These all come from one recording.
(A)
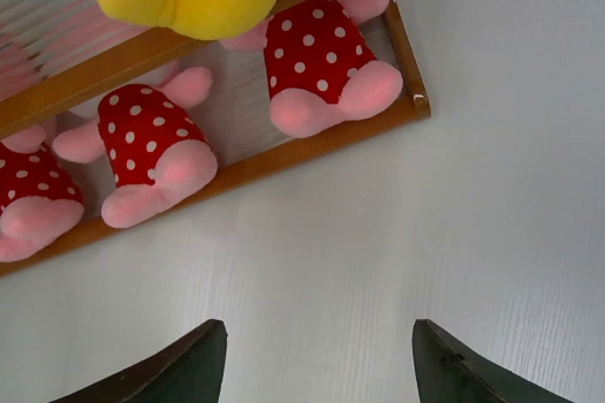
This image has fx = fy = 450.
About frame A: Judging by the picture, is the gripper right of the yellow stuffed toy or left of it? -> right
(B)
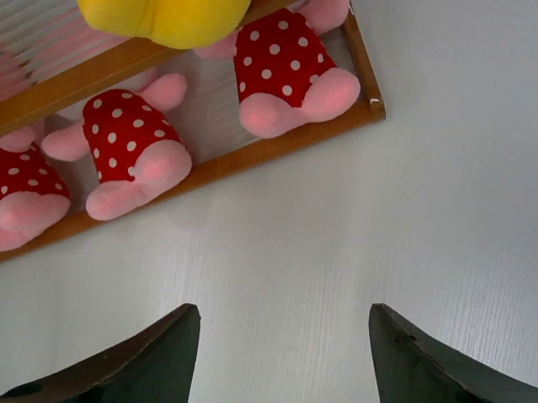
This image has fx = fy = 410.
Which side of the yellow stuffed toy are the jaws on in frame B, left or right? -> right
